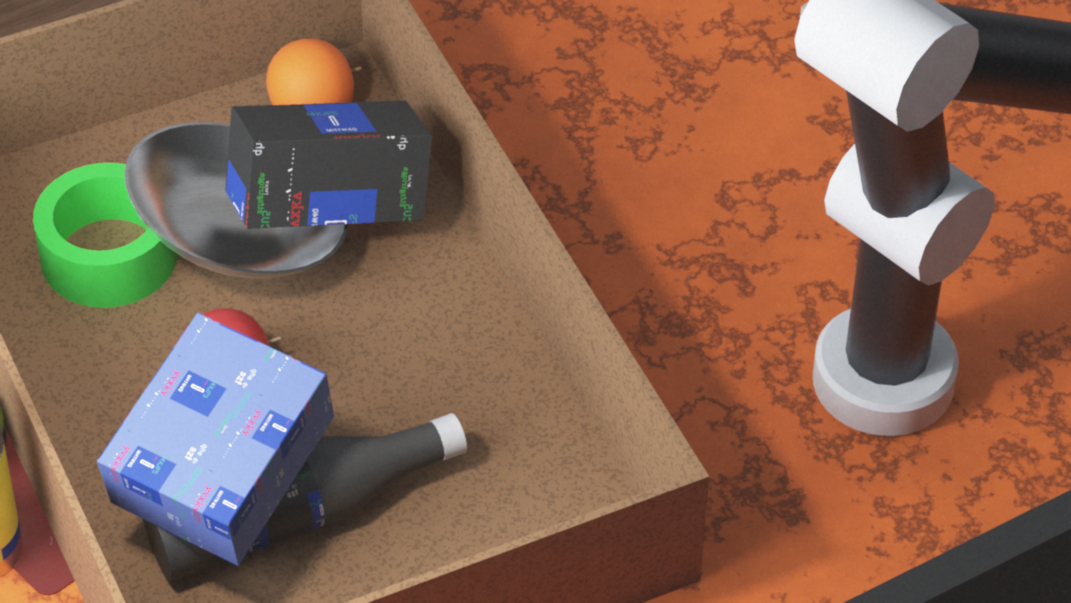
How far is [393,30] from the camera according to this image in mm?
2463

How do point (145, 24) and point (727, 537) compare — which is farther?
point (145, 24)

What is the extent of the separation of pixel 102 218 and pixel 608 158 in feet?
1.31

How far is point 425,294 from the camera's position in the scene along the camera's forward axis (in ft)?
7.80

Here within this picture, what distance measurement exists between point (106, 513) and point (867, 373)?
0.56m

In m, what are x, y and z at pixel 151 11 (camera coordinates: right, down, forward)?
(-0.297, -0.225, 2.429)

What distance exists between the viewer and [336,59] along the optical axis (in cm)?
245.3

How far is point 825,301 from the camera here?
7.812 feet

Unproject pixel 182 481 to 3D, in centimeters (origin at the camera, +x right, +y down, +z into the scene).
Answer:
(-23.7, 12.1, 210.2)

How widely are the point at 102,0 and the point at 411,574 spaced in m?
1.42

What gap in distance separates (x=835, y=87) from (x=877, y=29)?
55.7cm

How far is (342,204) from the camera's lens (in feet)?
7.66

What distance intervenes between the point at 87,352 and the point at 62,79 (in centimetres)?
23.6

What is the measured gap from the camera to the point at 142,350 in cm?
233.9

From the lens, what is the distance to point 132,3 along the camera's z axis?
95.06 inches

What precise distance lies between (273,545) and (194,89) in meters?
0.46

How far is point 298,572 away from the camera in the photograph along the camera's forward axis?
2207 mm

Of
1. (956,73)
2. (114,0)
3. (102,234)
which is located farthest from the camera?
(114,0)

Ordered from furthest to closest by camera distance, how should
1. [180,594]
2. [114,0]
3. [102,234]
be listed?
[114,0] > [102,234] > [180,594]

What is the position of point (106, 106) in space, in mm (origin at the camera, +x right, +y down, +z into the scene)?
(-339, -154, 2481)

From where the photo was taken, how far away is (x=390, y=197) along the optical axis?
234.5 centimetres

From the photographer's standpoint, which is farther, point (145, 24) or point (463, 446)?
point (145, 24)

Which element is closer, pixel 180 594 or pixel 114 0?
pixel 180 594
